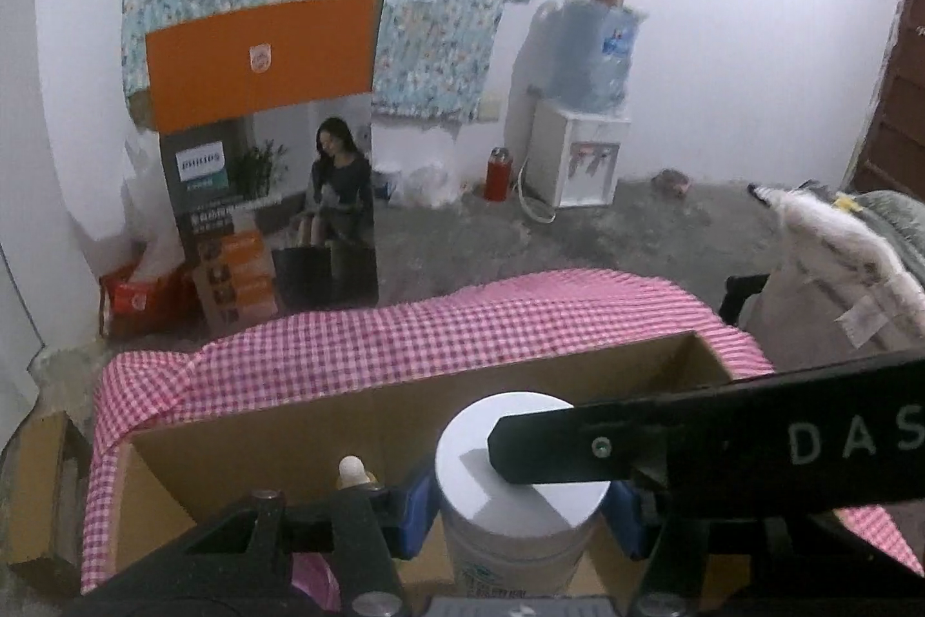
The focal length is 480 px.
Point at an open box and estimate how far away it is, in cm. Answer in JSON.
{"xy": [271, 448], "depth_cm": 20.1}
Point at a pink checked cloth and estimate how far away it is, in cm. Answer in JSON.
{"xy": [420, 332], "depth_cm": 38.7}
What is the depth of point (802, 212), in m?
0.587
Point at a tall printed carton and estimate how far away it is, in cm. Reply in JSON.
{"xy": [271, 170], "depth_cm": 81.1}
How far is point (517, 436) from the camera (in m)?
0.115
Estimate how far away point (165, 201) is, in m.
1.033
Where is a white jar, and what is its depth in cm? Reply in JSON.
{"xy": [517, 532], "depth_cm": 11.1}
